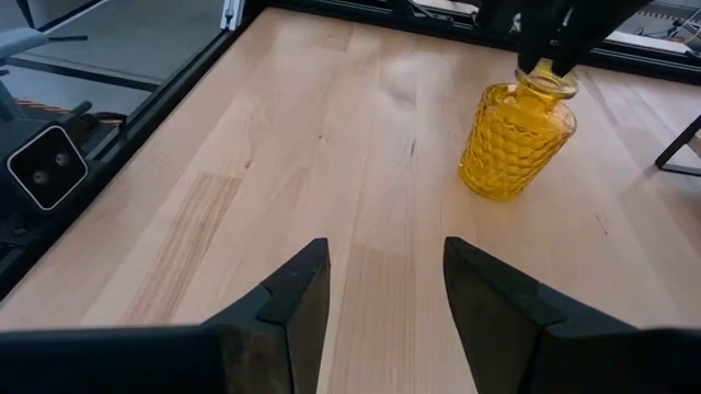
Query: What's the yellow vase @ (524, 126)'s width? Use cm. Leave out the unit.
Result: 6.8
Query: Length of the yellow vase @ (524, 126) (longest side)? Use cm. Leave out the unit.
Result: 10.5
Query: The yellow vase @ (524, 126) is how far from the camera? Use cm. Leave out the unit.
Result: 25.3
